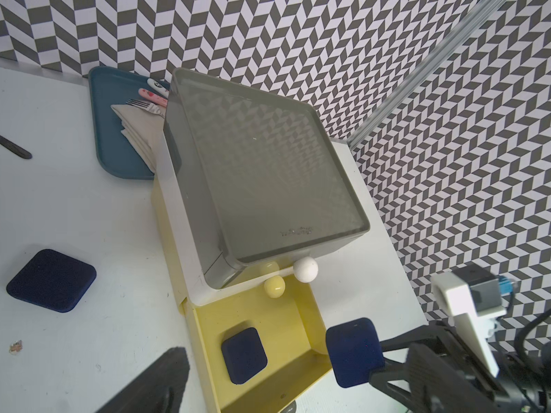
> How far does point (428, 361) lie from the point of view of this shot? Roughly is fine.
I'd say 7 centimetres.
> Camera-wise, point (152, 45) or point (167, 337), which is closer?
Should be point (167, 337).
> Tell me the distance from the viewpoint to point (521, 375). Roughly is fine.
Approximately 20 centimetres.
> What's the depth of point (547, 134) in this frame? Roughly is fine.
Close to 51 centimetres.
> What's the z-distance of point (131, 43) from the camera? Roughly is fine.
About 42 centimetres.
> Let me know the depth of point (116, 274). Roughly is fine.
Its depth is about 32 centimetres.
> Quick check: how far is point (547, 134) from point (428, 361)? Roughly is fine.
75 centimetres or so.
